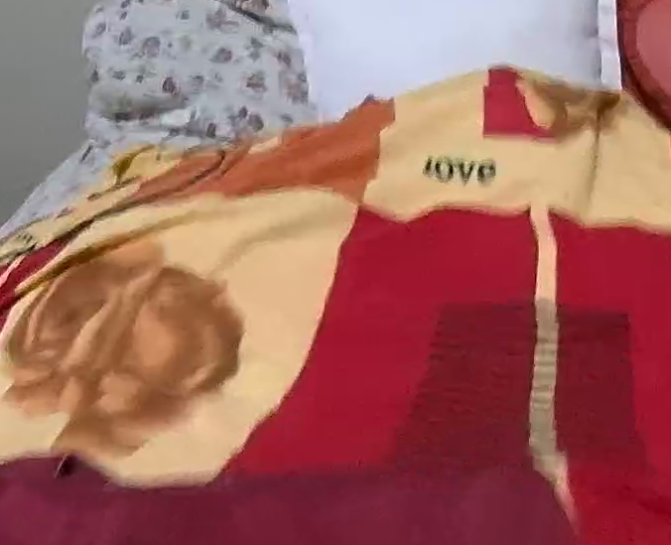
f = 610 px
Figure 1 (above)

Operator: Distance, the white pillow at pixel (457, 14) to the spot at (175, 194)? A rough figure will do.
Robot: approximately 16 inches
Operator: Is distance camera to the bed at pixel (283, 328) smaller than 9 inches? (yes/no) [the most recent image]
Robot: no
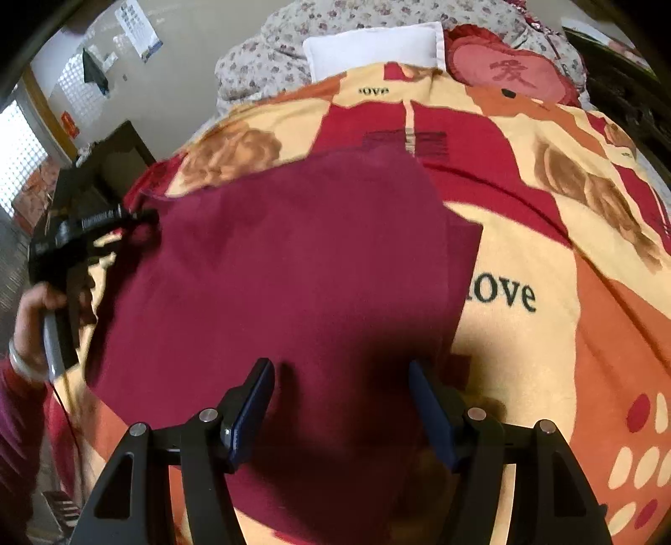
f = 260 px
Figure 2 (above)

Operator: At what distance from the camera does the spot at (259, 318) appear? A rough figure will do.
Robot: approximately 6 inches
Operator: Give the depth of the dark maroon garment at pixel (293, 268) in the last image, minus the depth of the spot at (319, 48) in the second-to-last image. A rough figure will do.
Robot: -23 inches
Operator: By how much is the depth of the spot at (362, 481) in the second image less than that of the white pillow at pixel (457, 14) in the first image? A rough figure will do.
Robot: 22 inches
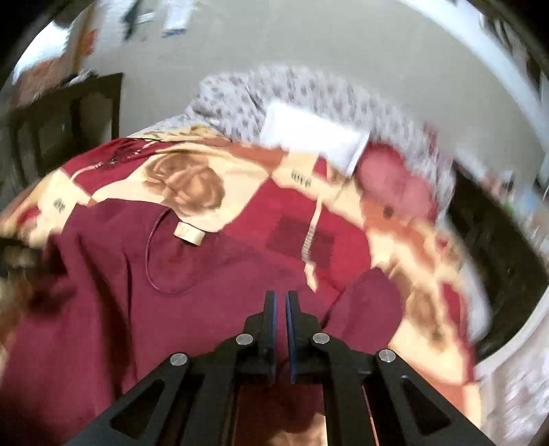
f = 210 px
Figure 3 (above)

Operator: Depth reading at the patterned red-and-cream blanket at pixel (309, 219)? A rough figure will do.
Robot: approximately 16 inches
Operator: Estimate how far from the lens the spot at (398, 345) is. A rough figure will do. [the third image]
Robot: approximately 9 inches
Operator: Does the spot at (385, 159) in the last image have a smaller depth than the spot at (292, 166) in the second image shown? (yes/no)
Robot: no
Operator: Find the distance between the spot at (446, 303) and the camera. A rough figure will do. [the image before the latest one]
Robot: approximately 5 inches
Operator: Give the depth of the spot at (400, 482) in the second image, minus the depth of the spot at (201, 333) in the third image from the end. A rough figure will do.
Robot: -10 inches
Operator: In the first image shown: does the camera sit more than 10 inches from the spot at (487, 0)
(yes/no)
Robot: yes
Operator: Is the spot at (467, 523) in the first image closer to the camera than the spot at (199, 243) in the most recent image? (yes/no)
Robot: yes
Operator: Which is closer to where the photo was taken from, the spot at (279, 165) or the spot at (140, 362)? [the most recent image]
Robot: the spot at (140, 362)
